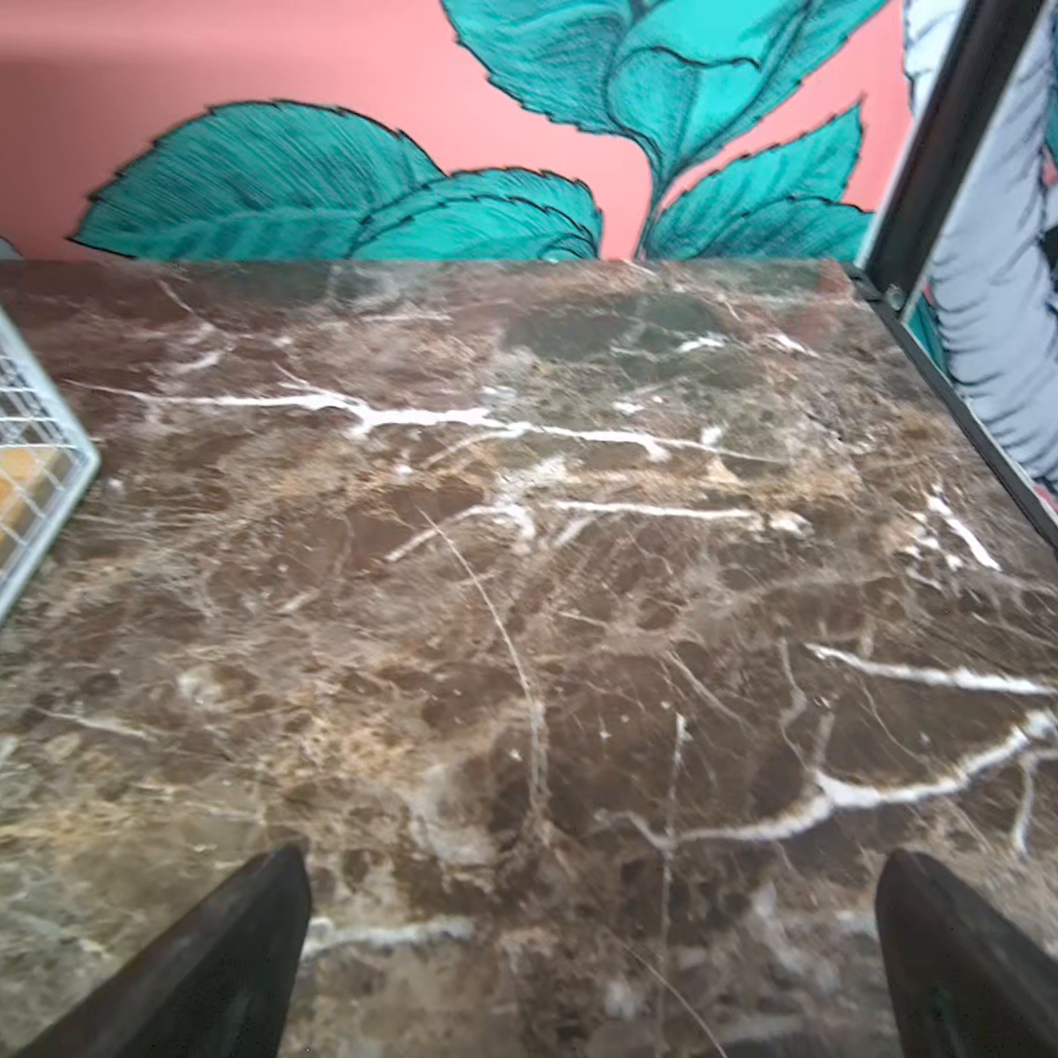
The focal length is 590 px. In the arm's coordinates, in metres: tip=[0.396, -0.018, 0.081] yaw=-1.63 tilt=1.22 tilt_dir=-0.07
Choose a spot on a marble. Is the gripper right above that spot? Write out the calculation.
Marble: pixel (550, 589)
Where the gripper would land: (569, 976)
Error right in the picture ≈ -0.008 m
Error up in the picture ≈ 0.112 m
Picture right, in the arm's axes = (cos(yaw), sin(yaw)) = (cos(-1.63), sin(-1.63)) = (-0.059, -0.998)
Picture up, in the arm's axes = (-sin(yaw), cos(yaw)) = (0.998, -0.059)
Move = error right · picture right + error up · picture up = -0.008 · (-0.059, -0.998) + 0.112 · (0.998, -0.059) = (0.112, 0.001) m
Goal = tip + move = (0.396, -0.018) + (0.112, 0.001) = (0.508, -0.017) m
Length of the move = √(0.112² + 0.001²) = 0.112 m
Lined up (within 0.02 m)? 0.112 ≥ 0.02, so no
